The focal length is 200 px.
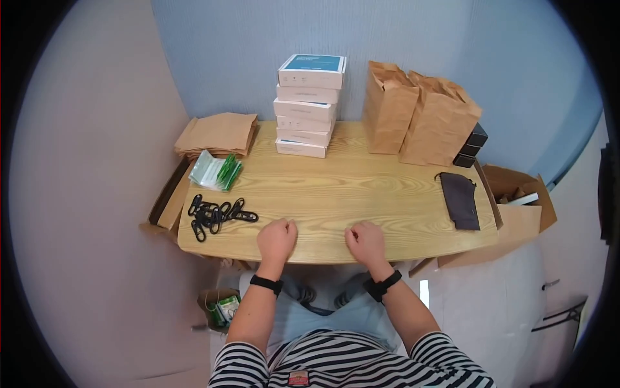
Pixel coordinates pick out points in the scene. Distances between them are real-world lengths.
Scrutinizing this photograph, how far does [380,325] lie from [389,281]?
0.20 meters

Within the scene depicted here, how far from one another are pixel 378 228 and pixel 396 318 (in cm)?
24.5

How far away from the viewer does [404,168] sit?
2.211 ft

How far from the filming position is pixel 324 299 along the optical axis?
1084mm

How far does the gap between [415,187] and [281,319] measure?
2.059ft

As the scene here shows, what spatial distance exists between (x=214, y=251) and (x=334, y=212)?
0.37 metres

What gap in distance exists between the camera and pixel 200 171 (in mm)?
614

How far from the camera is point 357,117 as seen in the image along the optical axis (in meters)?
0.83

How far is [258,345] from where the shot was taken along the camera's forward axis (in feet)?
1.03

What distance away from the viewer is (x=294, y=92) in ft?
1.67

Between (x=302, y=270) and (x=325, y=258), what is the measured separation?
71.1 centimetres

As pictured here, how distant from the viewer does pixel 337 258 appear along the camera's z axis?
50.9 cm

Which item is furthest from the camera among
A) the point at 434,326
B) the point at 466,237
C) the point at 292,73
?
the point at 466,237

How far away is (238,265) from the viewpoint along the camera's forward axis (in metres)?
1.21

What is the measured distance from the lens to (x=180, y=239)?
1.682 ft

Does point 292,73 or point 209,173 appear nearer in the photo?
point 292,73

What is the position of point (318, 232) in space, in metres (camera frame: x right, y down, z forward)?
(0.015, 0.106, 0.547)

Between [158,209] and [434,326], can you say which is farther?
[158,209]

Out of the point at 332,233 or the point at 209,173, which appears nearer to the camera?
the point at 332,233

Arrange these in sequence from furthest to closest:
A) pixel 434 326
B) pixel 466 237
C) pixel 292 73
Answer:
pixel 466 237
pixel 292 73
pixel 434 326

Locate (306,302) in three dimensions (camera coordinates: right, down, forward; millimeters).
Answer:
(-37, 615, 1005)

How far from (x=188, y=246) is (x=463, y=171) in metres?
1.09

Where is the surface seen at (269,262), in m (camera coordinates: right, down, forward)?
(-0.104, 0.164, 0.448)
